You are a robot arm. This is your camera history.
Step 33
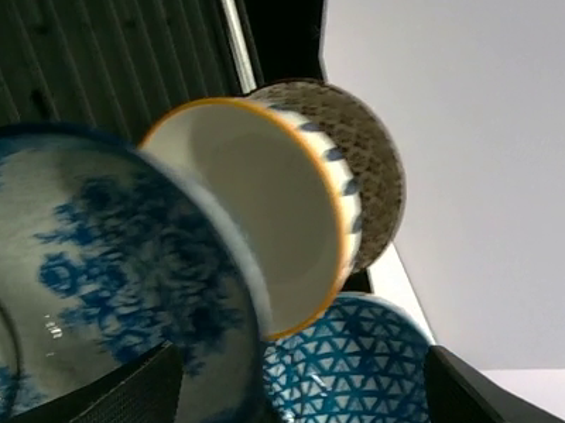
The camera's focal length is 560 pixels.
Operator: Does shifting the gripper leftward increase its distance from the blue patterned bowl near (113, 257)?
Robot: no
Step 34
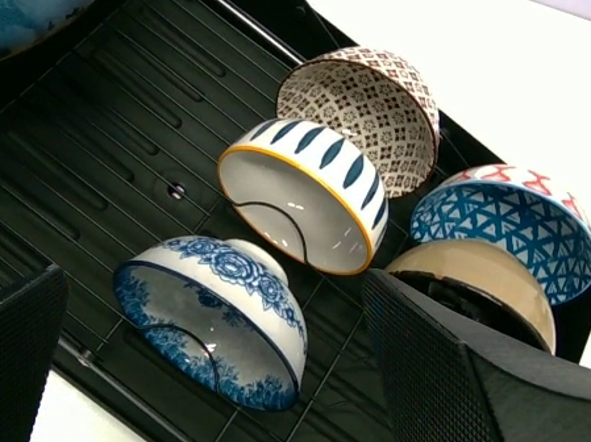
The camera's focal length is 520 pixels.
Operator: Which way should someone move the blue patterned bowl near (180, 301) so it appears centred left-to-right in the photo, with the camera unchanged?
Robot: right
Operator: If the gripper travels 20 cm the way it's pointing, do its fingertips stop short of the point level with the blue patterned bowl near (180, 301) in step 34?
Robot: no
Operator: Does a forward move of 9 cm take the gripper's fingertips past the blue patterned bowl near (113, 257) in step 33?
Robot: yes
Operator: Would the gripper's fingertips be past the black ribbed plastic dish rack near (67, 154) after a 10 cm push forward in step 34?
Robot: no
